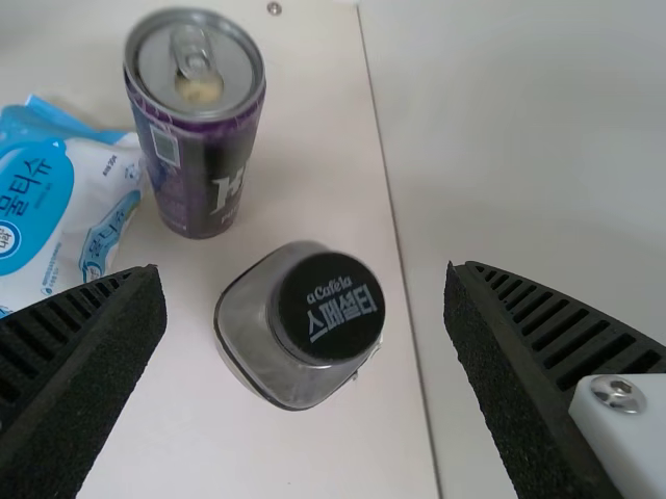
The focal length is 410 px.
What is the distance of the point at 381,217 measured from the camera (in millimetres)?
347

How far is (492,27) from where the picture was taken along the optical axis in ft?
0.78

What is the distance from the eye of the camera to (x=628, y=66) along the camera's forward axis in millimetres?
172

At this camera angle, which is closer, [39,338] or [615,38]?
[39,338]

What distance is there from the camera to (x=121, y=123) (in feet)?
0.99

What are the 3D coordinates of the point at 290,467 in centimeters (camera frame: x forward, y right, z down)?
(27.1, -2.9, 14.6)

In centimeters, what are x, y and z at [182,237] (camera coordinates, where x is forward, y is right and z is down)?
(29.2, -10.8, -0.8)

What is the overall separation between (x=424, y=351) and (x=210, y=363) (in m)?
0.16

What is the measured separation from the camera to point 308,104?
358 millimetres

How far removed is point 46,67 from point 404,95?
27.2 cm

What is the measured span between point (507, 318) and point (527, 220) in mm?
156

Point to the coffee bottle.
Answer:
(255,333)

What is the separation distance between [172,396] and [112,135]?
0.570 feet

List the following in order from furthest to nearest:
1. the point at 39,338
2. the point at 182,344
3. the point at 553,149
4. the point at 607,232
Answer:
the point at 182,344 > the point at 553,149 > the point at 607,232 > the point at 39,338

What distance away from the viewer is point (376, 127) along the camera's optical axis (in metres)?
0.37

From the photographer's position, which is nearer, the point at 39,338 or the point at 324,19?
the point at 39,338

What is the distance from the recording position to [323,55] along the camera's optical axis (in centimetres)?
37.8

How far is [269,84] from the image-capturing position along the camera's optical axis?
0.35m
